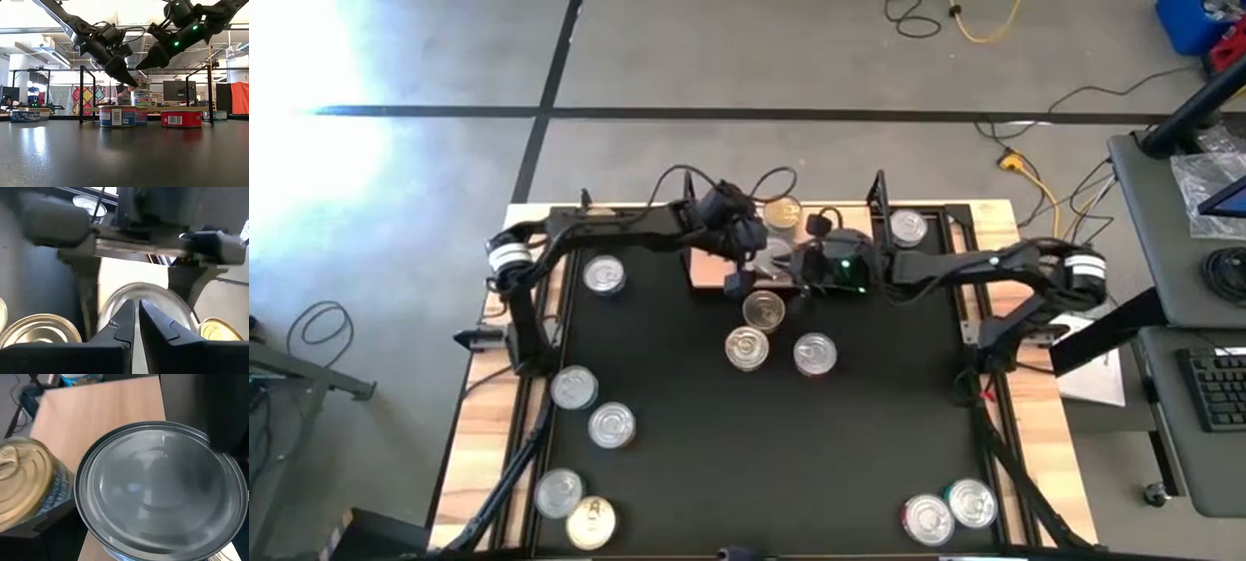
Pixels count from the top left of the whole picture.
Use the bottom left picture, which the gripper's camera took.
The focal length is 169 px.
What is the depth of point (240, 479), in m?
0.084
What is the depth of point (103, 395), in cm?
27.0
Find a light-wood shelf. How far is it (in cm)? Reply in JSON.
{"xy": [103, 416], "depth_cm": 24.9}
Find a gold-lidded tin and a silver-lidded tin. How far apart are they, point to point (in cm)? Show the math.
Gold-lidded tin: at (9, 486), depth ≈ 12.3 cm
Silver-lidded tin: at (161, 488), depth ≈ 8.6 cm
Difference in the image plane ≈ 10.8 cm
Depth difference = 12.3 - 8.6 = 3.7 cm
Total distance = √(difference in the image plane² + depth difference²) = √(10.8² + 3.7²) = 11.4 cm
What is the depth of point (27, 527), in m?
0.062
